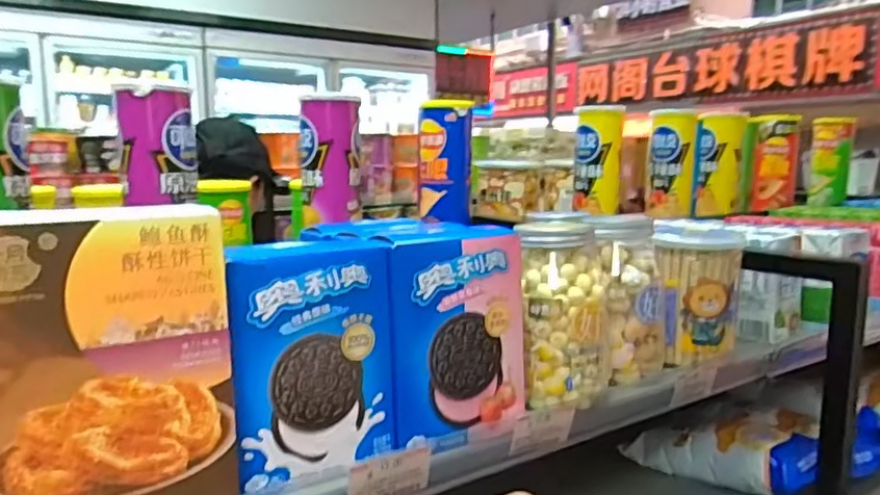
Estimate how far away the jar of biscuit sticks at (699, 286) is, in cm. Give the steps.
Opposite edges: (695, 224), (694, 363)
Real span: about 12.3 cm
Span in the image = sqrt((695 - 694)^2 + (363 - 224)^2) = 139 px
Focal length: about 620 px
Distance from the camera = focal length * real span / span in the image = 620 * 12.3 / 139 = 54.9 cm
